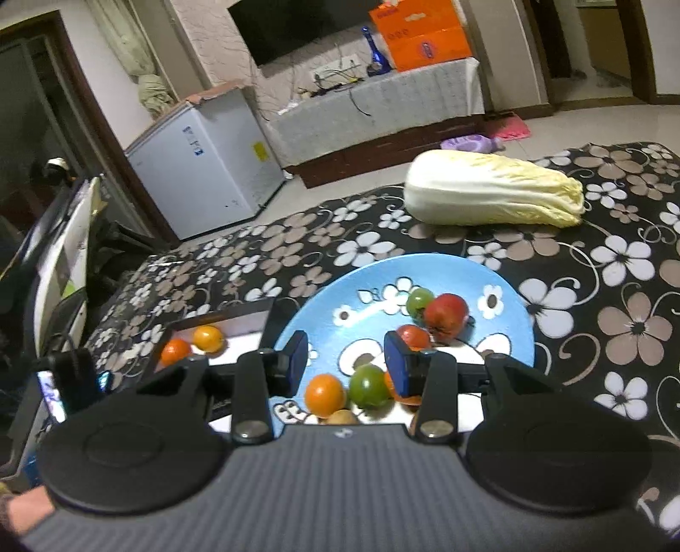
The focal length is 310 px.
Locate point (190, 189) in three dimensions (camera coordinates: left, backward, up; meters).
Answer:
(1.016, -1.873, 0.474)

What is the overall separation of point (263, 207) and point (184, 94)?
119.2 centimetres

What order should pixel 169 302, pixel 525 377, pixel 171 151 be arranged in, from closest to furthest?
pixel 525 377 < pixel 169 302 < pixel 171 151

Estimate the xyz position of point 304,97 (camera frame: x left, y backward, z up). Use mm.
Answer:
(266, -1900, 1096)

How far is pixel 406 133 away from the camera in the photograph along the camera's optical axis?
1.580 metres

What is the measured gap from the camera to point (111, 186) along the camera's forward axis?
6.145 feet

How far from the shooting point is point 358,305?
296mm

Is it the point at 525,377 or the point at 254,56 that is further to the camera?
the point at 254,56

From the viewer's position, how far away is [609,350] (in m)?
0.163

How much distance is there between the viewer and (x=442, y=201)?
1.029 ft

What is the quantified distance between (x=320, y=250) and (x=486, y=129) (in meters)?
1.598

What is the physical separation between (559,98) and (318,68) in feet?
5.829

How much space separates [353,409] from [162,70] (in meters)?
2.726

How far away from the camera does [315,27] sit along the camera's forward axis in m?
1.564

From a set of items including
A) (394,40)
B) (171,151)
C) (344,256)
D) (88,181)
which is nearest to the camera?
(344,256)

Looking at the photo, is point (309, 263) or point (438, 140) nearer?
point (309, 263)

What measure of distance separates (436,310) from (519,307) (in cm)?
6.2

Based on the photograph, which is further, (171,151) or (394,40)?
(171,151)

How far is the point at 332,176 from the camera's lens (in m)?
1.876

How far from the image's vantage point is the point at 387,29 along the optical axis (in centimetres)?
123.3

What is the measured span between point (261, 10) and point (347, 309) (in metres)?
2.135

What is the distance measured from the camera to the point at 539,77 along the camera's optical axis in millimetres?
1440

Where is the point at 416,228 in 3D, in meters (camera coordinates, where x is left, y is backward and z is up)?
(-0.088, -0.381, 0.041)
